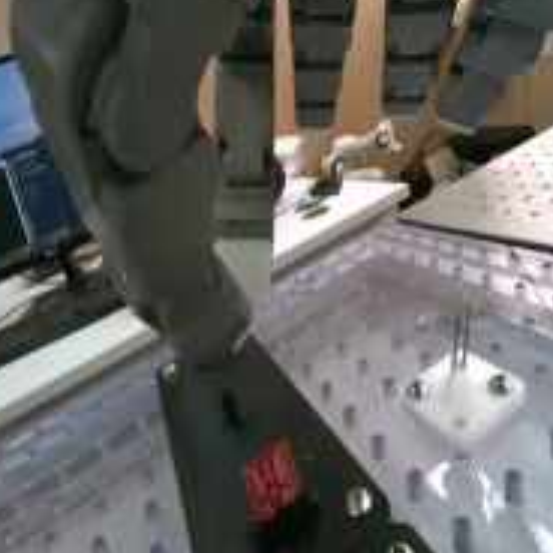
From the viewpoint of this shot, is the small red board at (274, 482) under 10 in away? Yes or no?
Yes.
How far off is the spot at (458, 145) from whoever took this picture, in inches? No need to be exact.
Approx. 97 in.
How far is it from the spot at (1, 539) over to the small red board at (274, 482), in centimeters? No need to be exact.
Approx. 17 cm.
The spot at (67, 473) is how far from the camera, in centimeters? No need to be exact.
Approx. 26 cm.
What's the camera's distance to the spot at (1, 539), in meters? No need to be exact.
Approx. 0.23 m.
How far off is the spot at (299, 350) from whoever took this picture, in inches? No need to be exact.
Approx. 11 in.
